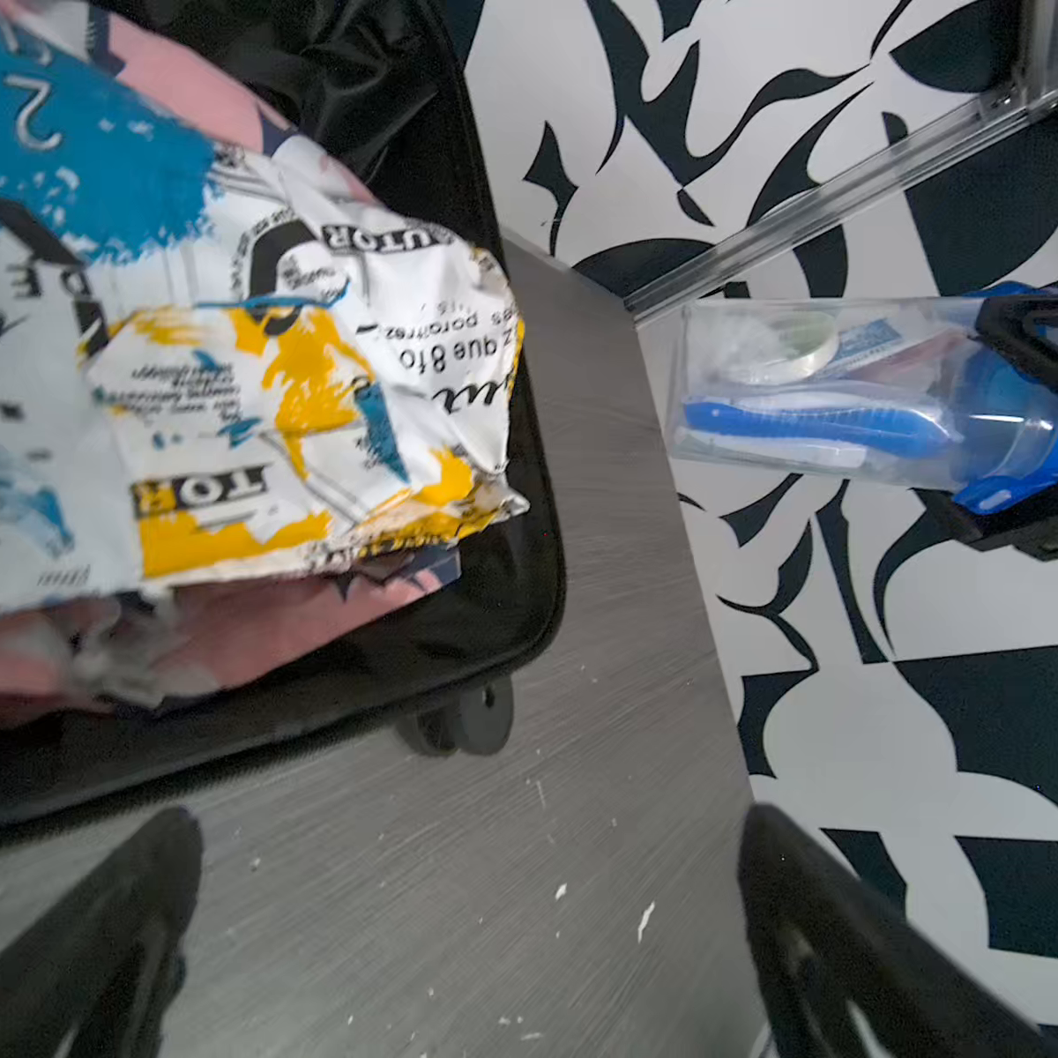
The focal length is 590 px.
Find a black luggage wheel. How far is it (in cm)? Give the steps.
Position in the image: (466, 725)
Edges: (411, 746), (513, 711)
Apparent size = sqrt((513 - 411)**2 + (746 - 711)**2) = 108 px
True size ~ 5.9 cm
Distance = focal length * true size / apparent size = 590 * 5.9 / 108 = 32.2 cm
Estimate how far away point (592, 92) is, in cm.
48.8
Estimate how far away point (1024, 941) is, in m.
0.567
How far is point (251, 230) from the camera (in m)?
0.226
